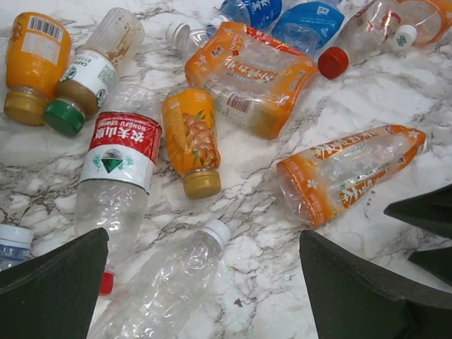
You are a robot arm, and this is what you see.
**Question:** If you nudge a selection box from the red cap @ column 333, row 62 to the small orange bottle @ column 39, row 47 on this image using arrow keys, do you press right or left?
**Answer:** left

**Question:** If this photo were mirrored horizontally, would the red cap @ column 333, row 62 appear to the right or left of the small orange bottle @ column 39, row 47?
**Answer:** left

